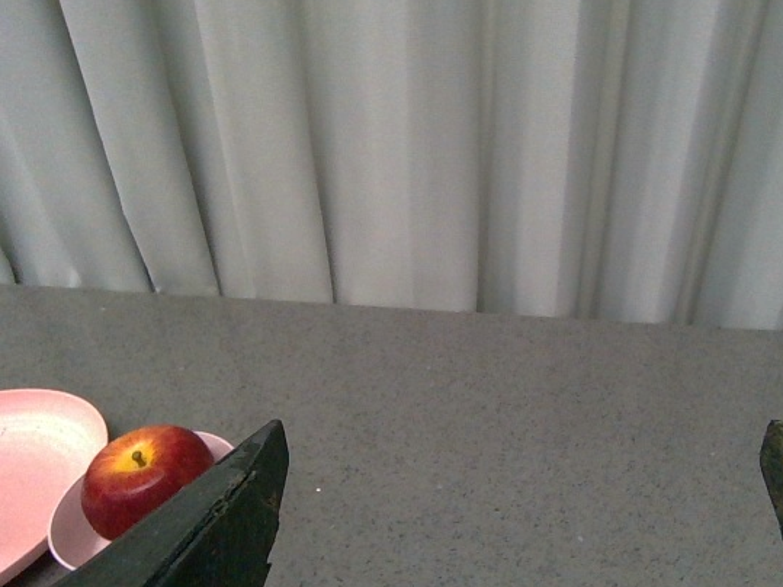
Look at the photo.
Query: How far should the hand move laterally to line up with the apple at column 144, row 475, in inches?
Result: 8.0in to the left, more or less.
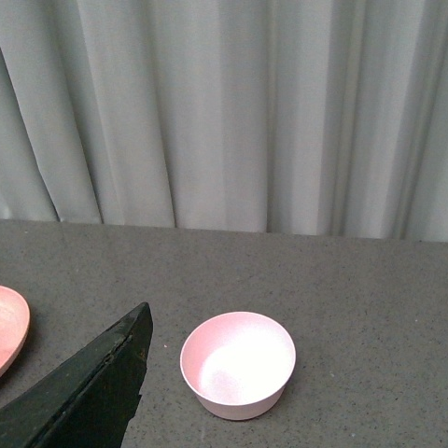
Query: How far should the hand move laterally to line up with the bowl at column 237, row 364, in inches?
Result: 1.7in to the left, more or less.
